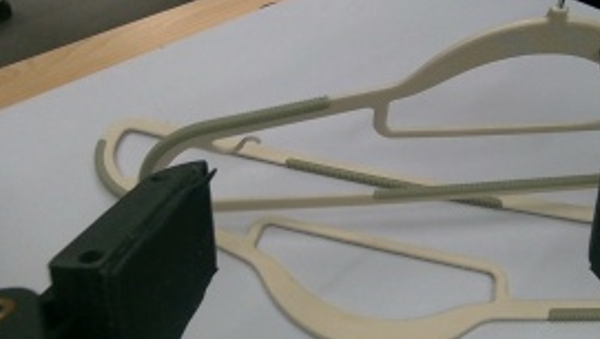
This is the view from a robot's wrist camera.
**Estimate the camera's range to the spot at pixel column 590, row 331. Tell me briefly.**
The spot at pixel column 590, row 331 sits about 243 millimetres away.

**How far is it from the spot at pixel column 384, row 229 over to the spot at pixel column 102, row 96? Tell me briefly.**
Roughly 250 millimetres.

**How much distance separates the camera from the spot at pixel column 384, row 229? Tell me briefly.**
That's 297 millimetres.

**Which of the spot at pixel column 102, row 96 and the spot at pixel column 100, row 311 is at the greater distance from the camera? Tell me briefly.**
It would be the spot at pixel column 102, row 96.

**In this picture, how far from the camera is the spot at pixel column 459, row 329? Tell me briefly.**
245 millimetres or so.

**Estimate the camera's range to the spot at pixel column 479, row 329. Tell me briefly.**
Maybe 248 millimetres.

